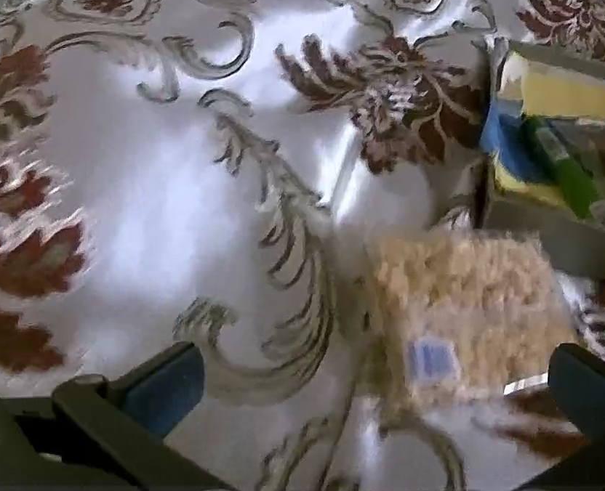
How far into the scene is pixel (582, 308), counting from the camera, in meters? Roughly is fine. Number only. 0.25
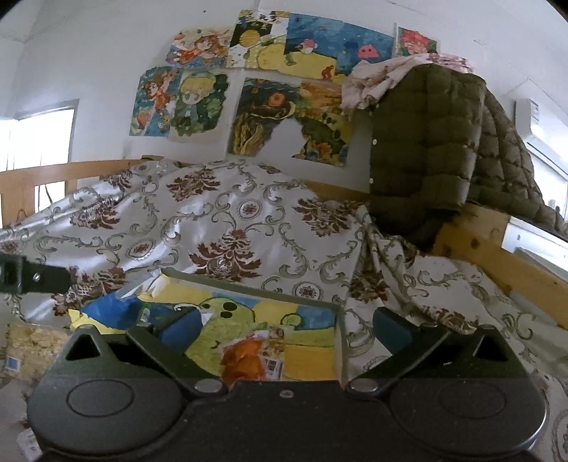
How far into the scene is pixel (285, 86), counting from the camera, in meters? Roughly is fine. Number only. 1.04
